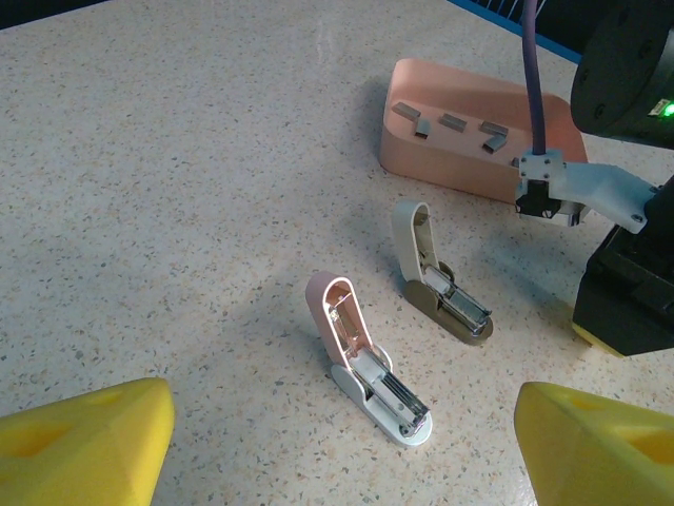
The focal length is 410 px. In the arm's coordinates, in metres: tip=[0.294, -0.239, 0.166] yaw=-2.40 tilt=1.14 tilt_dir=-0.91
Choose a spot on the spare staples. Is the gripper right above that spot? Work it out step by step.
Spare staples: at (453, 121)
Spot straight below the gripper: (295, 494)
Error right in the picture ≈ 0.134 m
Error up in the picture ≈ 0.331 m
Picture right, in the arm's axes = (cos(yaw), sin(yaw)) = (cos(-2.40), sin(-2.40)) = (-0.737, -0.675)
Picture up, in the arm's axes = (-sin(yaw), cos(yaw)) = (0.675, -0.737)
Move = error right × picture right + error up × picture up = 0.134 × (-0.737, -0.675) + 0.331 × (0.675, -0.737) = (0.125, -0.334) m
Target = tip + move = (0.294, -0.239) + (0.125, -0.334) = (0.419, -0.573) m
Distance to move = √(0.125² + (-0.334)²) = 0.357 m
Lined up (within 0.02 m)? 0.357 ≥ 0.02, so no
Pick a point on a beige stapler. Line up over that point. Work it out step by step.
Beige stapler: at (442, 285)
Spot straight below the gripper: (295, 494)
Error right in the picture ≈ 0.090 m
Error up in the picture ≈ 0.125 m
Picture right, in the arm's axes = (cos(yaw), sin(yaw)) = (cos(-2.40), sin(-2.40)) = (-0.737, -0.675)
Picture up, in the arm's axes = (-sin(yaw), cos(yaw)) = (0.675, -0.737)
Move = error right × picture right + error up × picture up = 0.090 × (-0.737, -0.675) + 0.125 × (0.675, -0.737) = (0.018, -0.153) m
Target = tip + move = (0.294, -0.239) + (0.018, -0.153) = (0.312, -0.392) m
Distance to move = √(0.018² + (-0.153)²) = 0.154 m
Lined up already (within 0.02 m)? 0.154 ≥ 0.02, so no
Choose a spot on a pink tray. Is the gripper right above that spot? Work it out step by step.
Pink tray: at (474, 158)
Spot straight below the gripper: (295, 494)
Error right in the picture ≈ 0.121 m
Error up in the picture ≈ 0.230 m
Picture right, in the arm's axes = (cos(yaw), sin(yaw)) = (cos(-2.40), sin(-2.40)) = (-0.737, -0.675)
Picture up, in the arm's axes = (-sin(yaw), cos(yaw)) = (0.675, -0.737)
Move = error right × picture right + error up × picture up = 0.121 × (-0.737, -0.675) + 0.230 × (0.675, -0.737) = (0.066, -0.251) m
Target = tip + move = (0.294, -0.239) + (0.066, -0.251) = (0.360, -0.490) m
Distance to move = √(0.066² + (-0.251)²) = 0.260 m
Lined up (within 0.02 m)? 0.260 ≥ 0.02, so no
